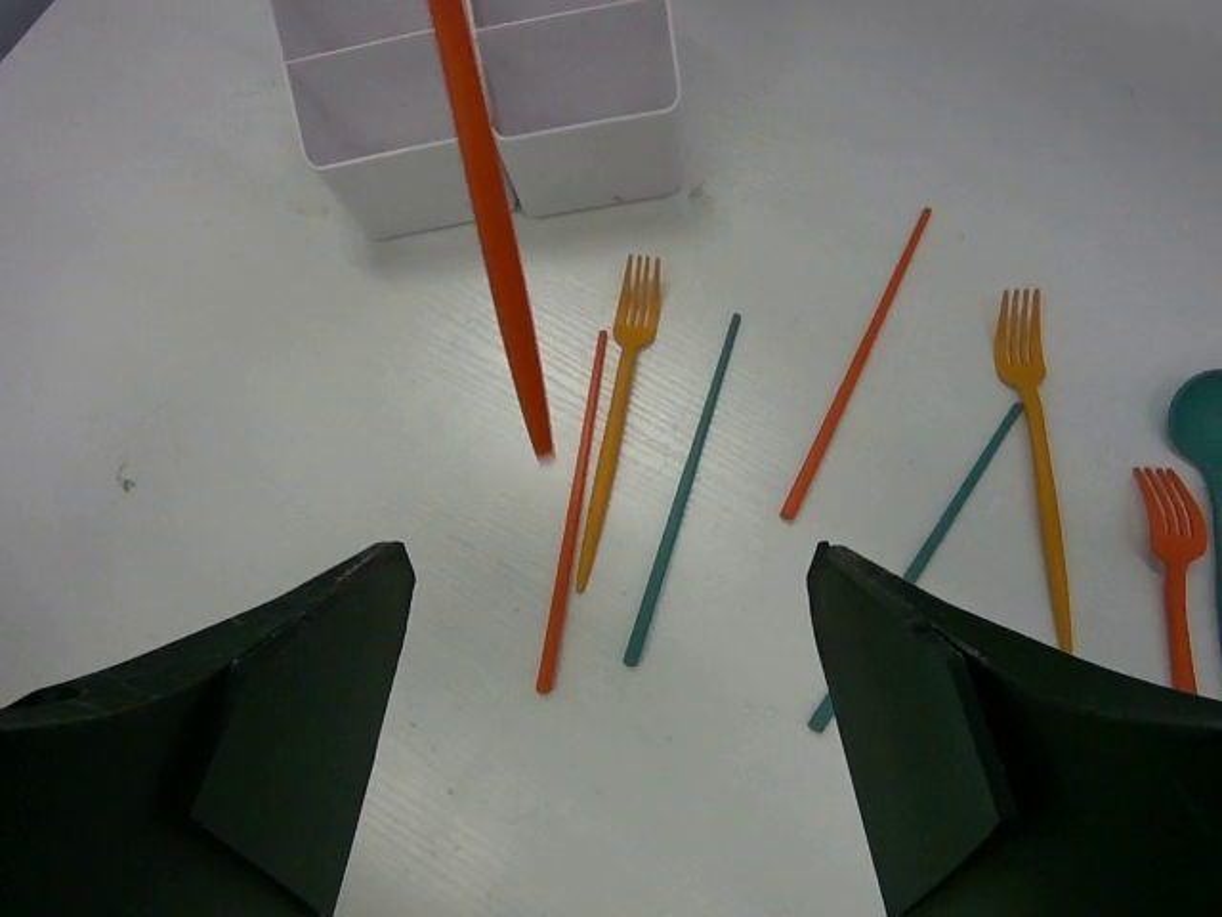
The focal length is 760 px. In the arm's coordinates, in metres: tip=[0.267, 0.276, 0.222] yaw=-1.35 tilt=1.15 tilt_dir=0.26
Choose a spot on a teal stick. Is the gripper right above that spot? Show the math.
Teal stick: at (634, 650)
Where the gripper would land: (660, 631)
Gap right in the image ≈ -0.012 m
Gap up in the image ≈ -0.010 m
Image right, in the arm's axes = (cos(yaw), sin(yaw)) = (cos(-1.35), sin(-1.35)) = (0.219, -0.976)
Image up, in the arm's axes = (-sin(yaw), cos(yaw)) = (0.976, 0.219)
Move = gap right * image right + gap up * image up = -0.012 * (0.219, -0.976) + (-0.010) * (0.976, 0.219) = (-0.012, 0.010) m
Goal = tip + move = (0.267, 0.276) + (-0.012, 0.010) = (0.255, 0.286) m
Distance to move = sqrt((-0.012)^2 + 0.010^2) = 0.016 m
Lined up (within 0.02 m)? 0.016 < 0.02, so yes
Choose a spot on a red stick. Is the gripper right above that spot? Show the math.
Red stick: at (812, 463)
Where the gripper would land: (660, 631)
Gap right in the image ≈ 0.076 m
Gap up in the image ≈ 0.079 m
Image right, in the arm's axes = (cos(yaw), sin(yaw)) = (cos(-1.35), sin(-1.35)) = (0.219, -0.976)
Image up, in the arm's axes = (-sin(yaw), cos(yaw)) = (0.976, 0.219)
Move = gap right * image right + gap up * image up = 0.076 * (0.219, -0.976) + 0.079 * (0.976, 0.219) = (0.094, -0.057) m
Goal = tip + move = (0.267, 0.276) + (0.094, -0.057) = (0.361, 0.219) m
Distance to move = sqrt(0.094^2 + (-0.057)^2) = 0.110 m
Lined up (within 0.02 m)? 0.110 >= 0.02, so no
